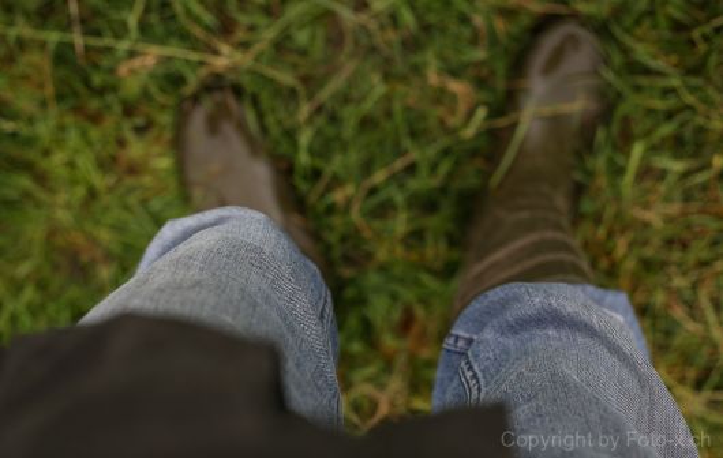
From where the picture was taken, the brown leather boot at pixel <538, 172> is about 93.0 centimetres away.
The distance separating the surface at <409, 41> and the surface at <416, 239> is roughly 19.1 centimetres.
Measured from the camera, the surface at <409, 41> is 92.1 centimetres away.
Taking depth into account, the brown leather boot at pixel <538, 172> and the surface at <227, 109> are 30.7 centimetres apart.
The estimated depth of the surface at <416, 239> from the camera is 95.1 centimetres.
